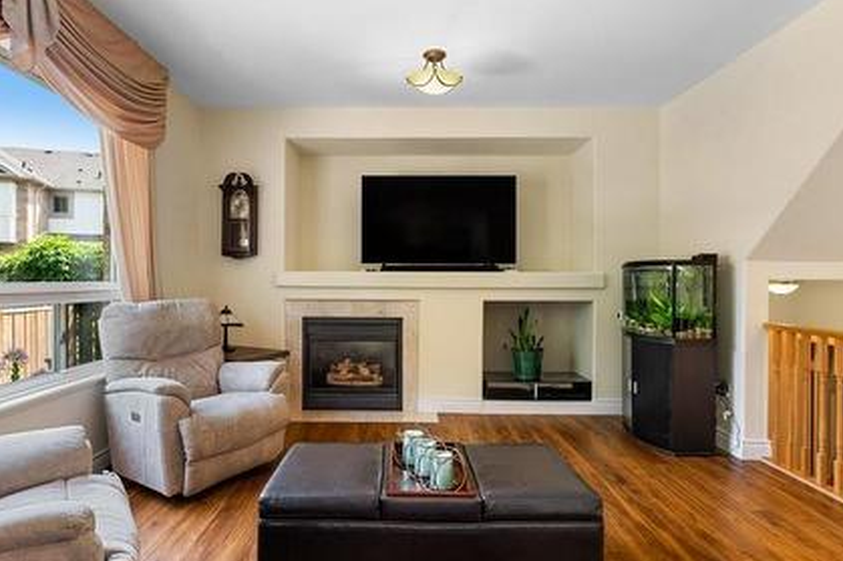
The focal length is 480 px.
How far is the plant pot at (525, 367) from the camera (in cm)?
435.5
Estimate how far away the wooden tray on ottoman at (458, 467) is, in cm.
174.6
